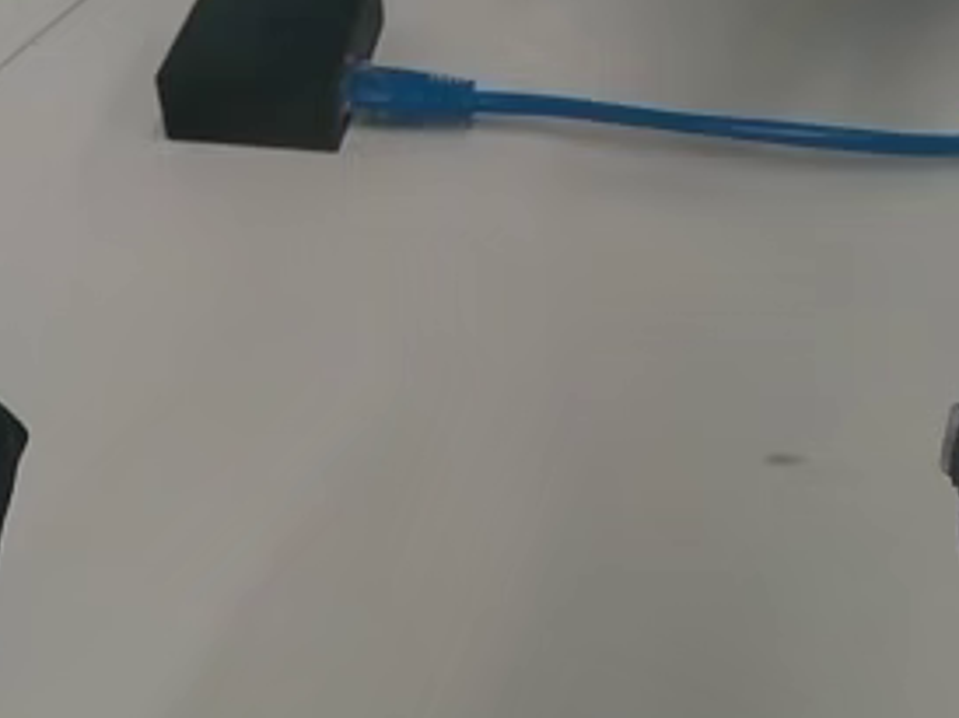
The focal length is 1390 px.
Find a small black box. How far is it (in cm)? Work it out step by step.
Location: (278, 29)
Opposite edges: (174, 47), (363, 59)
Size in pixels = √((363 - 174)² + (59 - 47)²) = 189 px
True size ≈ 4.4 cm
Depth = focal length × true size / size in pixels = 1390 × 4.4 / 189 = 32.4 cm
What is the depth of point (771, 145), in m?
0.299
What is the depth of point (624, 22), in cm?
33.3
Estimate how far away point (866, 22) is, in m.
0.325
